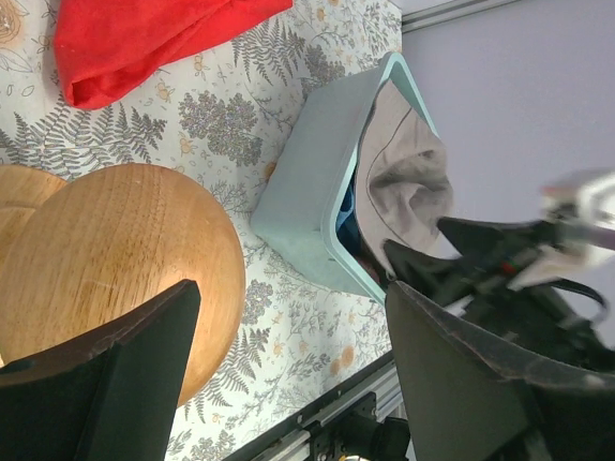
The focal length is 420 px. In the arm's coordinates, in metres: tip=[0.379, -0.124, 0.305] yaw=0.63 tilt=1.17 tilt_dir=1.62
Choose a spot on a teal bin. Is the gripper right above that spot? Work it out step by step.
Teal bin: pixel (294, 216)
Where the gripper would land: (185, 273)
Offset right in the picture ≈ 0.259 m
Offset up in the picture ≈ 0.038 m
Picture right, in the arm's axes = (cos(yaw), sin(yaw)) = (cos(0.63), sin(0.63)) = (0.808, 0.589)
Picture up, in the arm's axes = (-sin(yaw), cos(yaw)) = (-0.589, 0.808)
Move = offset right · picture right + offset up · picture up = 0.259 · (0.808, 0.589) + 0.038 · (-0.589, 0.808) = (0.187, 0.183) m
Goal = tip + move = (0.379, -0.124) + (0.187, 0.183) = (0.566, 0.059) m
Distance to move = √(0.187² + 0.183²) = 0.262 m
Lined up (within 0.02 m)? 0.262 ≥ 0.02, so no
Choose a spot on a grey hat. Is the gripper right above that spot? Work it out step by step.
Grey hat: pixel (403, 191)
Where the gripper would land: (185, 273)
Offset right in the picture ≈ 0.392 m
Offset up in the picture ≈ 0.072 m
Picture right, in the arm's axes = (cos(yaw), sin(yaw)) = (cos(0.63), sin(0.63)) = (0.808, 0.589)
Picture up, in the arm's axes = (-sin(yaw), cos(yaw)) = (-0.589, 0.808)
Move = offset right · picture right + offset up · picture up = 0.392 · (0.808, 0.589) + 0.072 · (-0.589, 0.808) = (0.274, 0.289) m
Goal = tip + move = (0.379, -0.124) + (0.274, 0.289) = (0.653, 0.165) m
Distance to move = √(0.274² + 0.289²) = 0.398 m
Lined up (within 0.02 m)? 0.398 ≥ 0.02, so no
